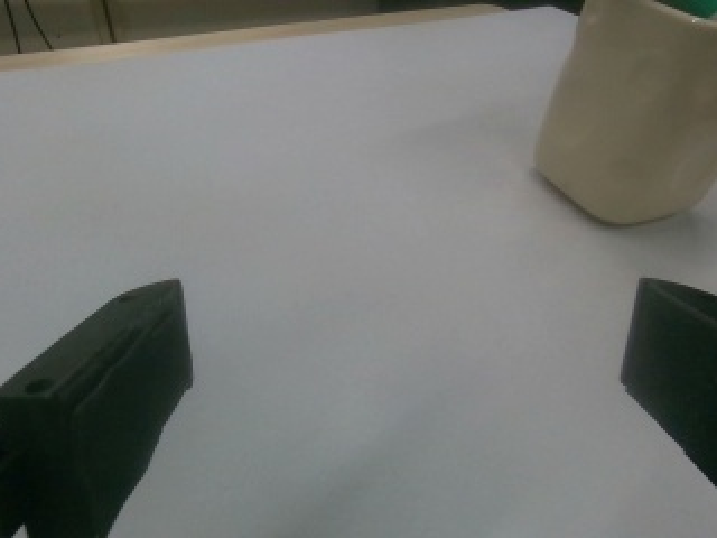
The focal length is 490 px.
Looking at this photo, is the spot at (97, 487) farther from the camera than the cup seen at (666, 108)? no
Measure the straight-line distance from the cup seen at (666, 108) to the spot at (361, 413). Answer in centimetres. 19.2 cm
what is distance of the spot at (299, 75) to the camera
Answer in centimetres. 39.5 cm
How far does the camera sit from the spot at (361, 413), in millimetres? 173 mm
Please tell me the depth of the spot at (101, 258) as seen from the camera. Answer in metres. 0.218 m
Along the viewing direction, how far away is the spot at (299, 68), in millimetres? 405 mm
